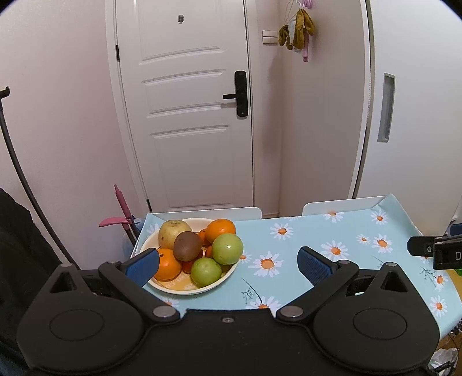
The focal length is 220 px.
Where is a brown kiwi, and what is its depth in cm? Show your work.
Position in the image: (188, 243)
Edge pixels: (173, 247), (201, 245)
Size in the image = √((201 − 173)² + (247 − 245)²) = 28 px
Physical size ≈ 5.0 cm
Depth = focal length × physical size ÷ size in the image = 220 × 5.0 ÷ 28 = 39.3 cm
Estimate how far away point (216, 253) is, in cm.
35.3
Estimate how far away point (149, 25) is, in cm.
87.0
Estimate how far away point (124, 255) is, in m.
1.194
